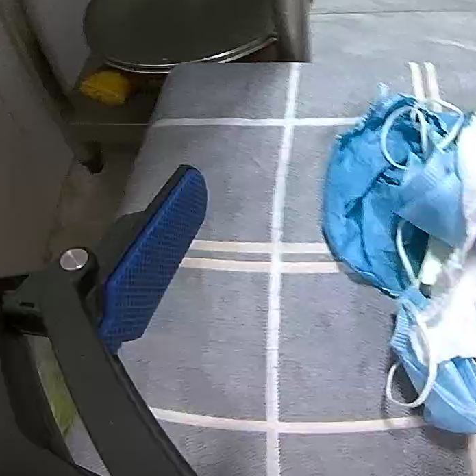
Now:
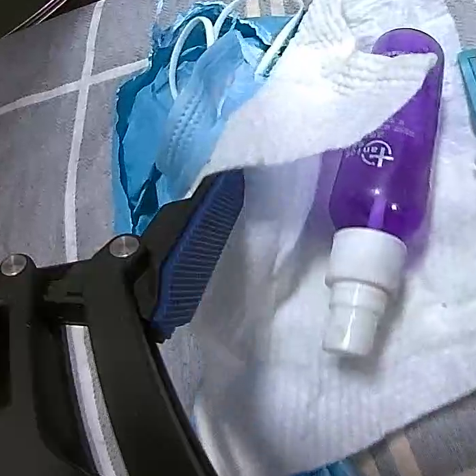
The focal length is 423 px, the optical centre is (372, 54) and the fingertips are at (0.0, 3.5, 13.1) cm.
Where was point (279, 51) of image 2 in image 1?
[454, 138]
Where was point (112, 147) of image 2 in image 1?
[325, 172]
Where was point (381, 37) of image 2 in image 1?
out of view
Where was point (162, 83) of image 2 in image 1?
[374, 139]
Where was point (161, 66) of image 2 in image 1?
[373, 129]
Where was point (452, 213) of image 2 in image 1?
out of view
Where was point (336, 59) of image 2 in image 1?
out of view
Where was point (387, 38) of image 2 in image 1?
out of view
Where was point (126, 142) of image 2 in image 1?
[342, 171]
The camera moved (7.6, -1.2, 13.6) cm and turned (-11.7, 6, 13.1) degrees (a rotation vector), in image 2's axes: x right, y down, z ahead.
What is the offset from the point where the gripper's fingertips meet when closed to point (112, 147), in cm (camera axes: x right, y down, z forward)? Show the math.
Match in image 1: (325, 172)
Lens distortion: too large to triangulate
Depth ≈ 17.4 cm
Right of the camera ≈ -12.7 cm
Down from the camera ≈ 4.5 cm
Offset = (right, down, depth) − fingertips = (-12.7, 4.5, 17.4) − (0.0, 3.5, 13.1) = (-12.7, 1.0, 4.3) cm
Is that point where the fingertips would close? no
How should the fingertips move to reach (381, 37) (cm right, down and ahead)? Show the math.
Match in image 1: out of view, so can't triangulate
Depth ≈ 17.8 cm
Right of the camera = (x − centre x) × depth ÷ focal length = (381 − 372) × 17.8 ÷ 423 = 0.4 cm
Down from the camera = (y − centre y) × depth ÷ focal length = (37 − 54) × 17.8 ÷ 423 = -0.7 cm
Offset = (right, down, depth) − fingertips = (0.4, -0.7, 17.8) − (0.0, 3.5, 13.1) = (0.4, -4.2, 4.7) cm
Is that point where the fingertips would close? no
